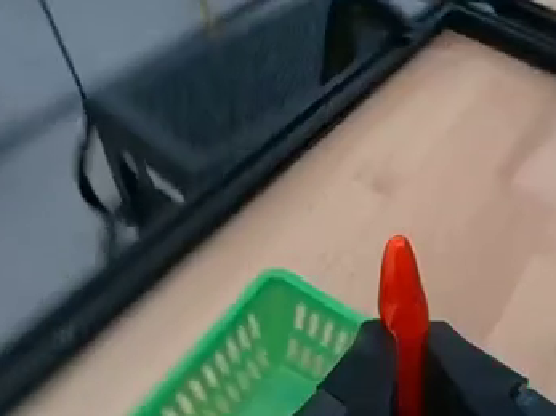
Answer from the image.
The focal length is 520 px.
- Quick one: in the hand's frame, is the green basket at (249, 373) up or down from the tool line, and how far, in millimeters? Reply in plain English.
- The TCP, moving up or down in the gripper's own frame to center on the green basket at (249, 373), needs to go 69mm down.
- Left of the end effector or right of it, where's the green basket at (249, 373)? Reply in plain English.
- With respect to the fingers, the green basket at (249, 373) is located on the left.
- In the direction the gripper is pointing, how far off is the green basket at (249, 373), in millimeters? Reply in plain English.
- Depth-wise, along the approach, the green basket at (249, 373) lies in front of the fingers by 104mm.
